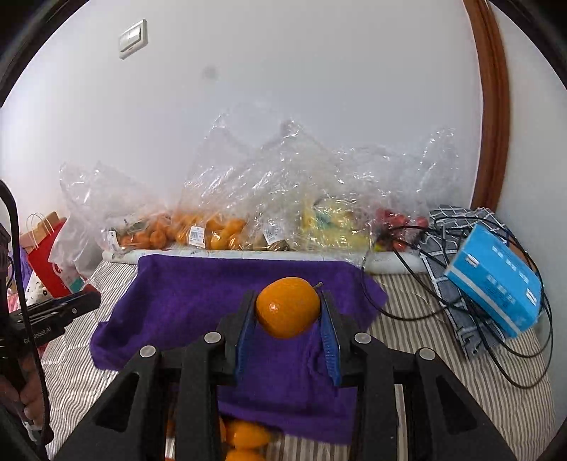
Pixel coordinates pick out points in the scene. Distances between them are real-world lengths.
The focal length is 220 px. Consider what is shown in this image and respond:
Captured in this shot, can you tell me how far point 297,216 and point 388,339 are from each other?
222mm

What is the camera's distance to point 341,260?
0.292 meters

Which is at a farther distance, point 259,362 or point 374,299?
point 374,299

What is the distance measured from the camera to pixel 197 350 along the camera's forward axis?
6.6 centimetres

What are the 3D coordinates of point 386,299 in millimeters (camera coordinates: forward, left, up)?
(251, -126, -75)

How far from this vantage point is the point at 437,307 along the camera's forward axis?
24.0 centimetres

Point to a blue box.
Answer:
(496, 284)

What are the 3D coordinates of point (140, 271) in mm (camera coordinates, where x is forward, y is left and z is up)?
(316, 256, -52)

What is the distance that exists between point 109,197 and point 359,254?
1.539 feet

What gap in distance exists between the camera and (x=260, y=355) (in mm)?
223

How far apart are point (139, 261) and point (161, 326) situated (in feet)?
0.471

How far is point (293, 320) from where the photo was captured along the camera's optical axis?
99 mm

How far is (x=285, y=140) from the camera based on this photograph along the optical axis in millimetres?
368

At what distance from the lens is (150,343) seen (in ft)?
0.769

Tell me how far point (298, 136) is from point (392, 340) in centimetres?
35.7

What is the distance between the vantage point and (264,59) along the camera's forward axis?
0.291 m

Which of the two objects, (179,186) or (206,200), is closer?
(206,200)

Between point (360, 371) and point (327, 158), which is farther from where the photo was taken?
point (327, 158)
